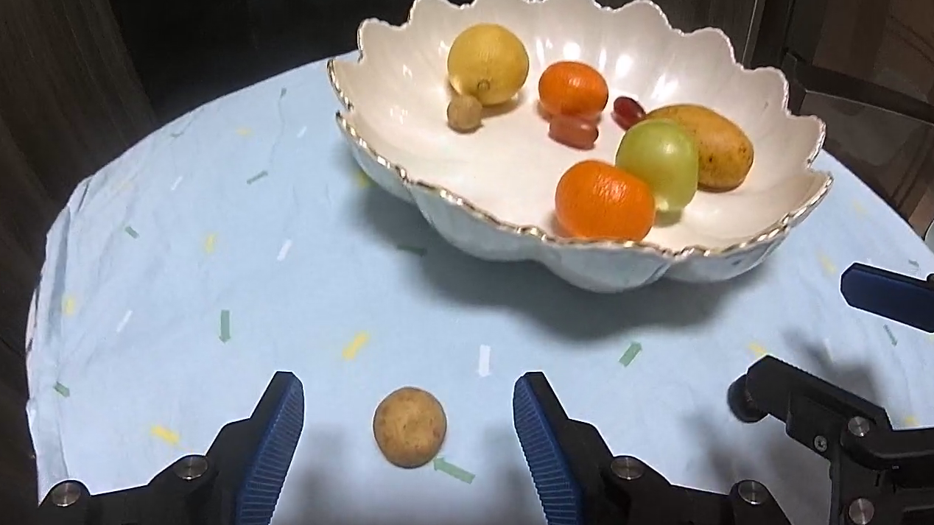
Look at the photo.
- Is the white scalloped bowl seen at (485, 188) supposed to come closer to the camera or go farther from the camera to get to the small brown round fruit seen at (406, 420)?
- Closer.
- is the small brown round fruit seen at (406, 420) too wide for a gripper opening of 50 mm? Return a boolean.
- False
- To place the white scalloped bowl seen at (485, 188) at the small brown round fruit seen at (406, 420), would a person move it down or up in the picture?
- Down.
